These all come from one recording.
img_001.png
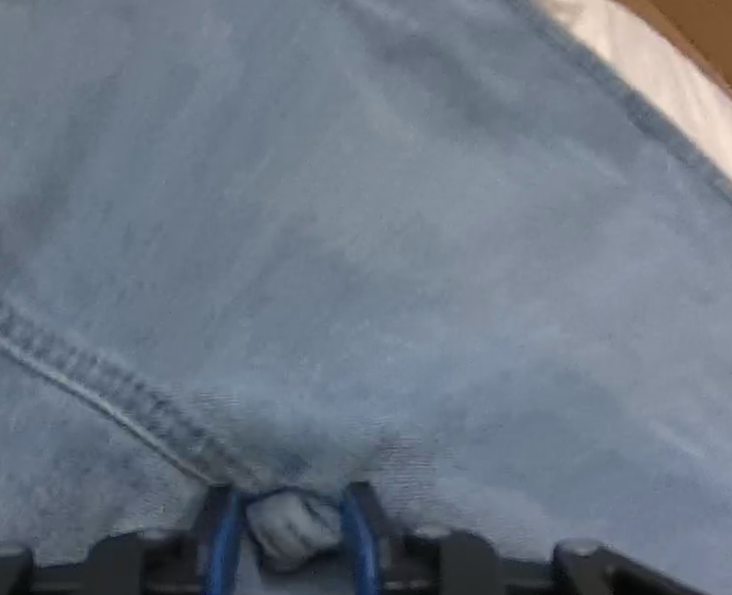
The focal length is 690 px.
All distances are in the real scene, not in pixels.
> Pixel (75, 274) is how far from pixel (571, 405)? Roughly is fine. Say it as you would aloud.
One hundred fifty-three millimetres
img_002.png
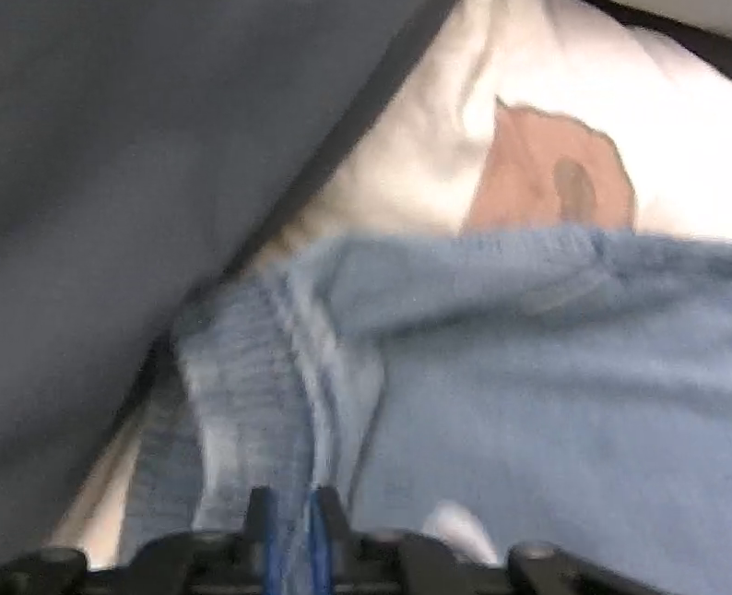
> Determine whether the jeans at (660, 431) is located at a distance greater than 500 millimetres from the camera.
No
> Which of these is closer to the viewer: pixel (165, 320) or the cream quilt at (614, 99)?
Pixel (165, 320)
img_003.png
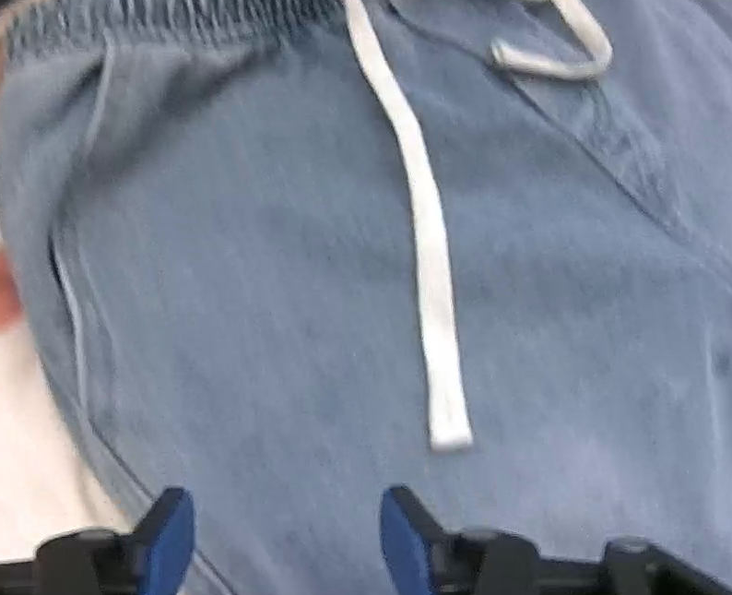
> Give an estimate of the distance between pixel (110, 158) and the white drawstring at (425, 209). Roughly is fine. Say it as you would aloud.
One hundred eighteen millimetres
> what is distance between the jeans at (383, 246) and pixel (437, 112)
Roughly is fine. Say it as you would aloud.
Sixty-eight millimetres
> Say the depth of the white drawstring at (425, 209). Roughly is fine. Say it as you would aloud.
Two hundred sixty millimetres
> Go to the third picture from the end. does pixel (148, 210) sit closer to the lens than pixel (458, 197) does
Yes
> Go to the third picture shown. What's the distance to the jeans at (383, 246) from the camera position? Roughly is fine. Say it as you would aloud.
Two hundred sixty millimetres
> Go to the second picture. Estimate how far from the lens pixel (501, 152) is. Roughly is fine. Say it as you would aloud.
Two hundred eighty-six millimetres
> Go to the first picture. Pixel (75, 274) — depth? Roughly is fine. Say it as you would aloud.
One hundred sixty millimetres
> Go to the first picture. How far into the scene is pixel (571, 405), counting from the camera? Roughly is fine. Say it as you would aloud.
Two hundred ten millimetres
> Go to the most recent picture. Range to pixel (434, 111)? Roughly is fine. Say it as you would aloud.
Two hundred eighty-three millimetres
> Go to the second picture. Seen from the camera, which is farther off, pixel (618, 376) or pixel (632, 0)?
Pixel (632, 0)
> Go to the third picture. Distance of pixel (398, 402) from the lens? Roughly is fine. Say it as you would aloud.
Two hundred forty-three millimetres
